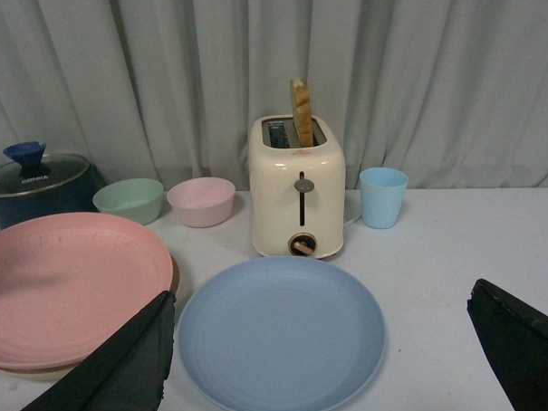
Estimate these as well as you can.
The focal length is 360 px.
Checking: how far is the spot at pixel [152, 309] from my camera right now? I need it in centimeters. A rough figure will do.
9 cm

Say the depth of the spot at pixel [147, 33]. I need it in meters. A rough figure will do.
0.57 m

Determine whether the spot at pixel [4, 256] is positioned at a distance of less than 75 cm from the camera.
yes

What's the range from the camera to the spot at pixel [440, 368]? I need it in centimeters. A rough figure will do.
37 cm

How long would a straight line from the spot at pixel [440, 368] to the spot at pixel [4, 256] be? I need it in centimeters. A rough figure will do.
56 cm

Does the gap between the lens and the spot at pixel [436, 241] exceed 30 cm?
yes

